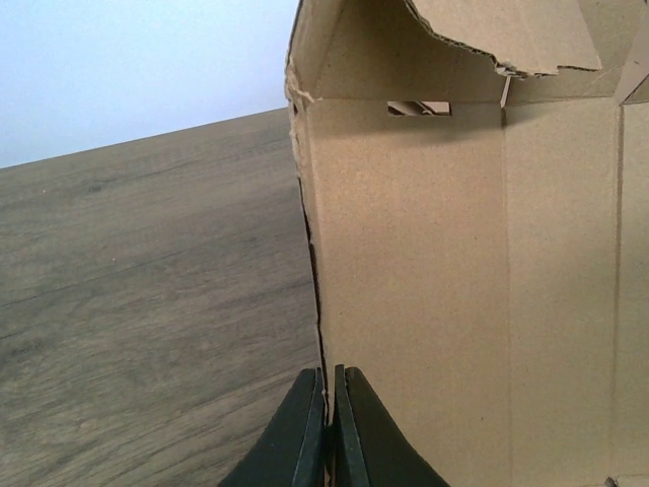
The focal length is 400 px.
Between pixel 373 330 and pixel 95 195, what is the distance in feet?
1.18

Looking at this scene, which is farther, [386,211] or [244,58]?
[244,58]

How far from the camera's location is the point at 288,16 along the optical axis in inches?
19.14

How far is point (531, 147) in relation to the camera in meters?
0.15

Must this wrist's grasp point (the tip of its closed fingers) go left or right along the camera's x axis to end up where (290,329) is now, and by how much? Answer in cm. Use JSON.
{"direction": "left", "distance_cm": 2.6}

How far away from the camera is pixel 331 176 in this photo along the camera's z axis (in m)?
0.13

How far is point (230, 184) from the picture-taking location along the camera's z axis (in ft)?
1.29

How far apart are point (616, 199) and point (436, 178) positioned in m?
0.08

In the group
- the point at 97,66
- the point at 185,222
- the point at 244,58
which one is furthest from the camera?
the point at 244,58

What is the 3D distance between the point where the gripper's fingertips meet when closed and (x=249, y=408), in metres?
0.15

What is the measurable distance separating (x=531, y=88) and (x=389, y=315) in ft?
0.33

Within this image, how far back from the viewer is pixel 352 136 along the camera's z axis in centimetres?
12.9

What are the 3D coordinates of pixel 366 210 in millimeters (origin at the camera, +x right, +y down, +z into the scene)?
(13, -12, 133)

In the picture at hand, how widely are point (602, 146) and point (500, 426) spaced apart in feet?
0.41

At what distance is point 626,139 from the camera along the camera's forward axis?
0.517 ft

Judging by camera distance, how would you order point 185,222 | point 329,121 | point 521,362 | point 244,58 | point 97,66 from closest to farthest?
1. point 329,121
2. point 521,362
3. point 185,222
4. point 97,66
5. point 244,58

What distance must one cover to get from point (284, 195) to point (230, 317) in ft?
0.47

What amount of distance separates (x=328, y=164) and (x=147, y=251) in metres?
0.25

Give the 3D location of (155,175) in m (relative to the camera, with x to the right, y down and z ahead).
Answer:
(-0.180, -0.075, 0.412)

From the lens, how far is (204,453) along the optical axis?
8.19 inches

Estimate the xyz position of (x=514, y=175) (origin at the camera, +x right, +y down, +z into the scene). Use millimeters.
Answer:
(73, -28, 156)

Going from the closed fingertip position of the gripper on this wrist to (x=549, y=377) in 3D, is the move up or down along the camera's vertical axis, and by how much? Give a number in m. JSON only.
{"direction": "down", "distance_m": 0.022}

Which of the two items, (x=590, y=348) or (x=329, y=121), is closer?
(x=329, y=121)

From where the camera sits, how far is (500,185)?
0.507 ft

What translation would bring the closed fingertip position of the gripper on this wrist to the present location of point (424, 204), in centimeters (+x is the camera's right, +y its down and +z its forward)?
(3.4, -5.0, 4.8)

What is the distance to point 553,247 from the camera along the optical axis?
6.38 inches

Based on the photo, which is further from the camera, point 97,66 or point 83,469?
point 97,66
